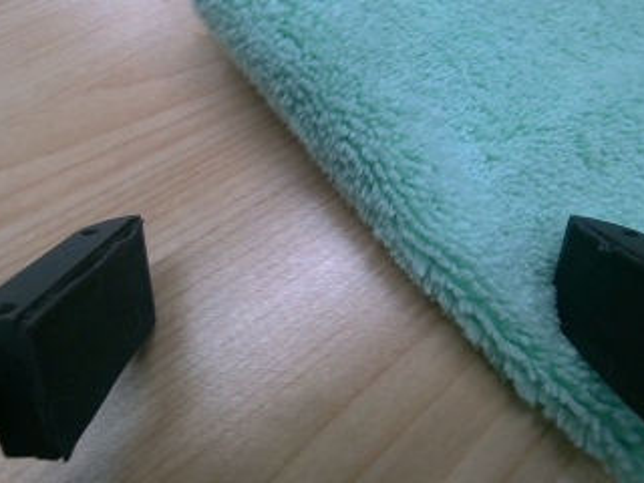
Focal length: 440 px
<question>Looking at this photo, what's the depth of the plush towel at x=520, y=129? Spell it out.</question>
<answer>ten centimetres</answer>
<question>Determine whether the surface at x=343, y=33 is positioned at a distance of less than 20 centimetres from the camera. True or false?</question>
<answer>true</answer>
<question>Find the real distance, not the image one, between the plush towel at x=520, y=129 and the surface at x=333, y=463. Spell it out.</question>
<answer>eight centimetres</answer>
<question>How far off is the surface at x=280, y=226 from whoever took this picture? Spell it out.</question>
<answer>eleven centimetres</answer>
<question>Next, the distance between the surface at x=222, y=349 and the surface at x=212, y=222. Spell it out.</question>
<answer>three centimetres</answer>
